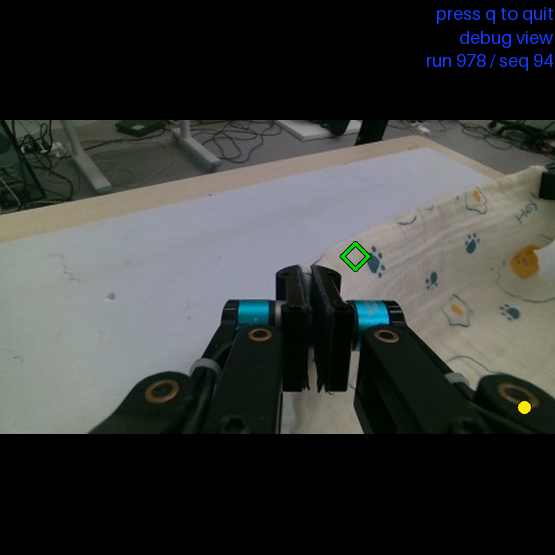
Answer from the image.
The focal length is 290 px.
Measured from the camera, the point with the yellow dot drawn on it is 5 cm away.
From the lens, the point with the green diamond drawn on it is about 17 cm away.
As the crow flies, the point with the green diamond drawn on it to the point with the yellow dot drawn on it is 12 cm.
